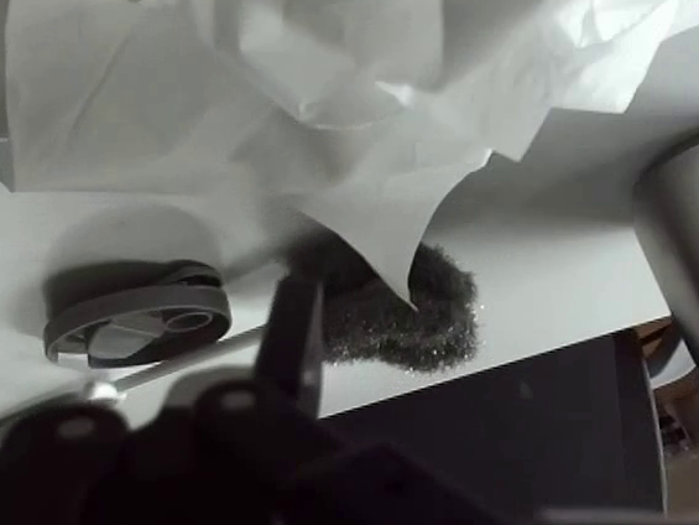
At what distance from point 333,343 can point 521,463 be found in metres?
0.297

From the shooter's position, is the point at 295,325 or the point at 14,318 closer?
the point at 295,325

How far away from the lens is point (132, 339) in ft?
1.497

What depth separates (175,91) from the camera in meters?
0.275

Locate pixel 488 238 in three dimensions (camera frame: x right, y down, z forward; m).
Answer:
(0.072, -0.013, 0.468)

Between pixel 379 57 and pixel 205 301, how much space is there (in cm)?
21.7

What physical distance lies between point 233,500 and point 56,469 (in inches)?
0.89

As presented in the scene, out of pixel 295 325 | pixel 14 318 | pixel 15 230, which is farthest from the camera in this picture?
pixel 14 318

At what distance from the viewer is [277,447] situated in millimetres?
107

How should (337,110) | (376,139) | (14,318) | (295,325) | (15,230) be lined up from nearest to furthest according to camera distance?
(295,325)
(337,110)
(376,139)
(15,230)
(14,318)

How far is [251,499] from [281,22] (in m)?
0.148

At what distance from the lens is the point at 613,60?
0.340 metres

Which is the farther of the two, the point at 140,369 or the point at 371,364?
the point at 371,364

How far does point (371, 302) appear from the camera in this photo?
421 mm

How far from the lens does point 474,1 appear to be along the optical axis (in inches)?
9.85

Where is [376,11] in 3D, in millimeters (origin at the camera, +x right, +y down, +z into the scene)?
(7, -67, 240)

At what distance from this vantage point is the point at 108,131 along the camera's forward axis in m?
0.276

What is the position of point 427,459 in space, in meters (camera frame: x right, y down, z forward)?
(0.058, 0.144, 0.669)

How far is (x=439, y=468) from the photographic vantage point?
66.7 cm

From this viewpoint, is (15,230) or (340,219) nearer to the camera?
(340,219)

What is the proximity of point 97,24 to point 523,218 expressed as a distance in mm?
262

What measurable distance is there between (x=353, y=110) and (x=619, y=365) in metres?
0.541

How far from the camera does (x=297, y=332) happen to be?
0.448 ft
